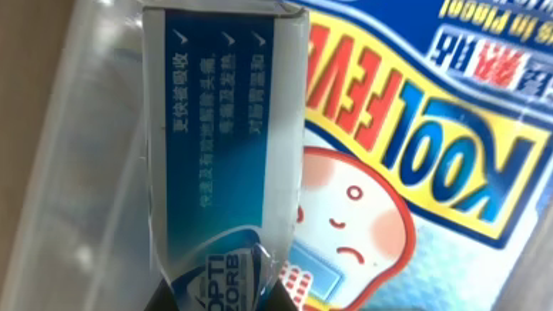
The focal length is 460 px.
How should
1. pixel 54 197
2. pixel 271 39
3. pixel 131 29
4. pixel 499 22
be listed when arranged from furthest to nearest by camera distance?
pixel 54 197 → pixel 131 29 → pixel 499 22 → pixel 271 39

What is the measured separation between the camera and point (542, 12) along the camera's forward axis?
0.450ft

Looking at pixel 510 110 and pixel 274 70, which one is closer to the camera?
pixel 274 70

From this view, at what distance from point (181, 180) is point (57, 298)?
0.689 feet

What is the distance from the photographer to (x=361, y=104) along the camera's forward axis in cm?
15.3

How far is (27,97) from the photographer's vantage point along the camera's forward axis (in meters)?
0.229

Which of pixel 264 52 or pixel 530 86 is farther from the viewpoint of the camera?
pixel 530 86

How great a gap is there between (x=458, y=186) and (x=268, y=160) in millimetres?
97

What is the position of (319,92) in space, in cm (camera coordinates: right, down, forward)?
(1.4, -2.1, 15.6)

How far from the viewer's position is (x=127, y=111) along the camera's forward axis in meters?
0.213

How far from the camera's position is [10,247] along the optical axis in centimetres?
24.2

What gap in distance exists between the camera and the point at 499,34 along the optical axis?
141 mm

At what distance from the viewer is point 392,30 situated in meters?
0.148

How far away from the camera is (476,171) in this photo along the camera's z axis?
5.79 inches

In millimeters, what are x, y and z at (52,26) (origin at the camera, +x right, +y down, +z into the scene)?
(-115, -66, 220)

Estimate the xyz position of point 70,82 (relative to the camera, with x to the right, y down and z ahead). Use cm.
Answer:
(-10.4, -3.7, 22.0)

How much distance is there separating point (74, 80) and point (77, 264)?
9.5 centimetres

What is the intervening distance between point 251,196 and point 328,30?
0.320ft

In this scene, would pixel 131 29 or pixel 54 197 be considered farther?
pixel 54 197

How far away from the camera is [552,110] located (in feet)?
0.459

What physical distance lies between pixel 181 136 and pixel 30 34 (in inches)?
8.13

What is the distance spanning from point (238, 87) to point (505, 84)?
0.346ft

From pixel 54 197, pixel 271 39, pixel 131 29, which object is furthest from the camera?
pixel 54 197
